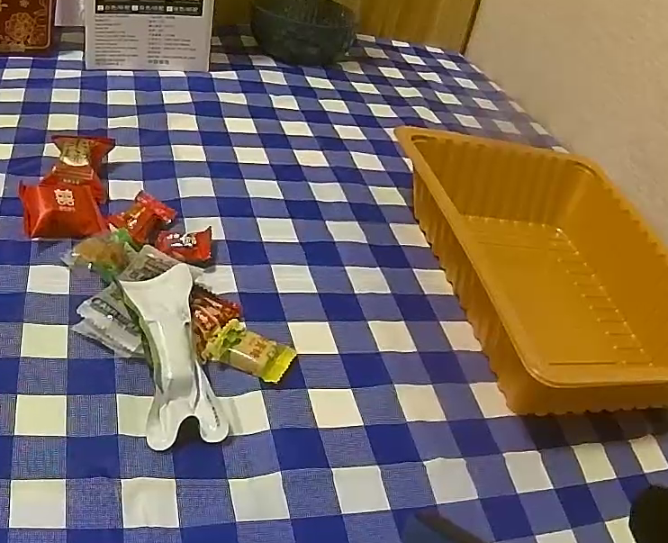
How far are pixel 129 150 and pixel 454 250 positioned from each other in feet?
0.916

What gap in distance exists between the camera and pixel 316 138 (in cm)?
63.1

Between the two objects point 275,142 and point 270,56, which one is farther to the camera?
point 270,56

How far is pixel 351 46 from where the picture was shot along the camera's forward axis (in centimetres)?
84.9

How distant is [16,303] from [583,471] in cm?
36.8

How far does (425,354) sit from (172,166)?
25.9 centimetres

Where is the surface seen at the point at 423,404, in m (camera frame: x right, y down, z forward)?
(0.055, 0.078, 0.398)

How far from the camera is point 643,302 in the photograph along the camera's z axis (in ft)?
1.678

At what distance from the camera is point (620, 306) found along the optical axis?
20.91 inches

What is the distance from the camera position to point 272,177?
55.7 cm

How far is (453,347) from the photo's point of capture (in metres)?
0.447

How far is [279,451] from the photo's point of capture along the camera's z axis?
13.59 inches

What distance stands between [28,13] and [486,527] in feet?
2.110

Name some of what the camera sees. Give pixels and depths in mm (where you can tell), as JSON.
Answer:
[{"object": "yellow-green bar", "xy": [253, 353], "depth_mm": 382}, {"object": "orange plastic tray", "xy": [577, 279], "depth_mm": 555}, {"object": "glass jar", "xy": [307, 4]}, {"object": "white pouch", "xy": [172, 351], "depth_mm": 352}]

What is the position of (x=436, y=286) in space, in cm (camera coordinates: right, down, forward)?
(7.6, 1.0, 49.5)

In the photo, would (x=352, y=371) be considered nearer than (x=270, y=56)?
Yes

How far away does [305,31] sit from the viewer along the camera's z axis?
73.3cm

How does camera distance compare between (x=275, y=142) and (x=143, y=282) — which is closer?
(x=143, y=282)
